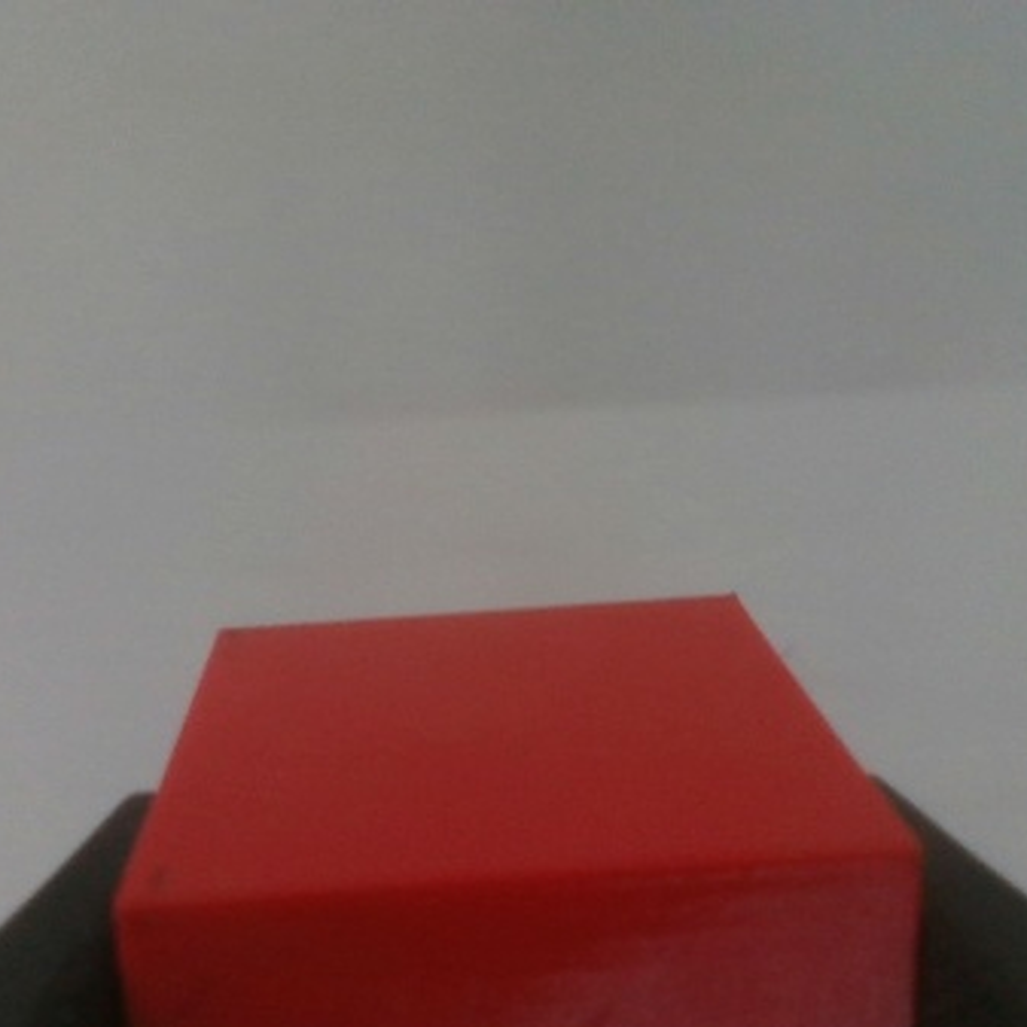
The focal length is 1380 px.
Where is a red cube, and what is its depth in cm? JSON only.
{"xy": [525, 870], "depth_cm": 8.5}
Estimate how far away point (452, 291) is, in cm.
18.5
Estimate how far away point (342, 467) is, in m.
0.189
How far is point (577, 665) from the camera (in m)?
0.125
